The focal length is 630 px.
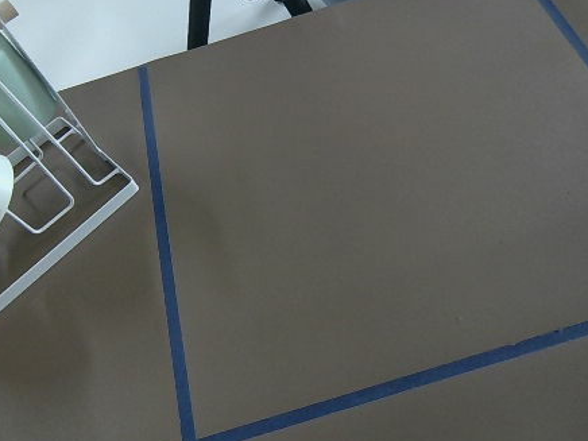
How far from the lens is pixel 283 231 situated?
514mm

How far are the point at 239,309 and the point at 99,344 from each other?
11.3cm

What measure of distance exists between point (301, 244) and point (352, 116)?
13.6 centimetres

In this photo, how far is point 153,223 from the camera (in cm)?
54.5

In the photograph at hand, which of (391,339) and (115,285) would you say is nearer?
(391,339)

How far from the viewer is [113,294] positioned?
0.515m

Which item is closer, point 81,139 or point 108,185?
point 108,185

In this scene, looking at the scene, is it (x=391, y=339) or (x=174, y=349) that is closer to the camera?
(x=391, y=339)

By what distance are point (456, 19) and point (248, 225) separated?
0.944ft

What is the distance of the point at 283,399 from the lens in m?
0.441

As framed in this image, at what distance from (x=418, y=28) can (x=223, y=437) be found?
0.411m

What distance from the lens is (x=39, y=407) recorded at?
0.476 m

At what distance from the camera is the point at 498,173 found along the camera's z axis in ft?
1.647

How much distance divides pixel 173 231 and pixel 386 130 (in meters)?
0.204

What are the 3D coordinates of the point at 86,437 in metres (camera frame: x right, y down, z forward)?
(-0.149, 0.156, 0.456)

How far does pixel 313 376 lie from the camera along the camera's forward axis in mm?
446

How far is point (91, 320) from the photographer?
1.663 ft

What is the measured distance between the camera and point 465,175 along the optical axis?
1.663 ft

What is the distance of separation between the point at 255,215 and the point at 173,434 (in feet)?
0.604

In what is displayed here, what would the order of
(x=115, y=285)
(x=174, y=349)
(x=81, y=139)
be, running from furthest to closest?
(x=81, y=139) > (x=115, y=285) > (x=174, y=349)

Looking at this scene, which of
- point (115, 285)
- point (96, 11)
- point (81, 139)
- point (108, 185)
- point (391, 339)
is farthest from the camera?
point (96, 11)

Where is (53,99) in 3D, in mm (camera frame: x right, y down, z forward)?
(-200, -101, 528)

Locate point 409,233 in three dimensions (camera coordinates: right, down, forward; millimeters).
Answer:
(90, 11, 489)
